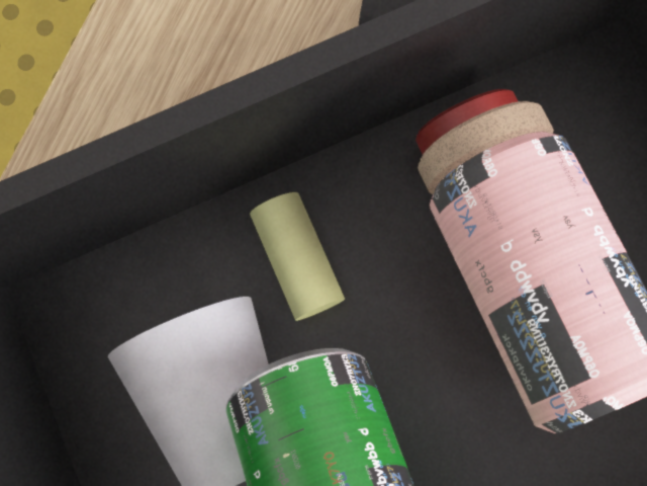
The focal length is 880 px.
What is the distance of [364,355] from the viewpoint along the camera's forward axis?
470mm

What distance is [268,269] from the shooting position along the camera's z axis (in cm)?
48.0

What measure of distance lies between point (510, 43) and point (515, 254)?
0.14m

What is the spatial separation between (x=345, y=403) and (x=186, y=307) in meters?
0.15

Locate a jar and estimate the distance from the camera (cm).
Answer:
(546, 268), 34.3 cm

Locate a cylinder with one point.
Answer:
(296,255)

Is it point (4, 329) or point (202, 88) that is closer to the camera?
point (4, 329)

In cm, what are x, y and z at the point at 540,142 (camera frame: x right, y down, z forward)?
(8.9, -4.1, 35.8)

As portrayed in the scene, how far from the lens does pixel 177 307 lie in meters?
0.48

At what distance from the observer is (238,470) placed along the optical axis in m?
0.40

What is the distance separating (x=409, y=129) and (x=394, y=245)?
0.07 metres

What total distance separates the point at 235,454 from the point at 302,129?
160mm

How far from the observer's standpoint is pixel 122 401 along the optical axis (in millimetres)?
474

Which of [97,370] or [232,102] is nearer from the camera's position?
[232,102]

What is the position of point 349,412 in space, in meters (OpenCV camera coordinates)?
(0.010, 0.069, 0.354)

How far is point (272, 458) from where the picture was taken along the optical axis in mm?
349

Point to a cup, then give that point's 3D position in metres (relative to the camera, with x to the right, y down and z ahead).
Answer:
(194, 386), at (-0.059, 0.066, 0.402)

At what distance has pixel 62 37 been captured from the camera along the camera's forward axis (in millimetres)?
1300

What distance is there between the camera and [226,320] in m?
0.41
